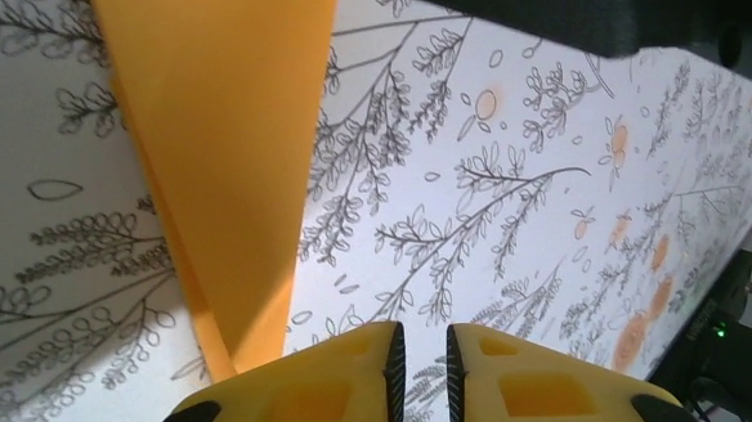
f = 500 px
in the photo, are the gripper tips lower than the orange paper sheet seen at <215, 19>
yes

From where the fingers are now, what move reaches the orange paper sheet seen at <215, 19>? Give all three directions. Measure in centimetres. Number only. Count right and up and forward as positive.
-3.8, +5.6, +2.2

